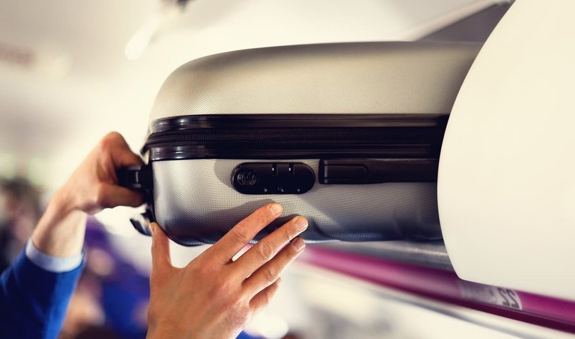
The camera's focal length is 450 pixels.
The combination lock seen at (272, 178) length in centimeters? 8.4
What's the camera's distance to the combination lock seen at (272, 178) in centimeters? 45.0
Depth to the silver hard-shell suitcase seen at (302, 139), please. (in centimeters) 45.1
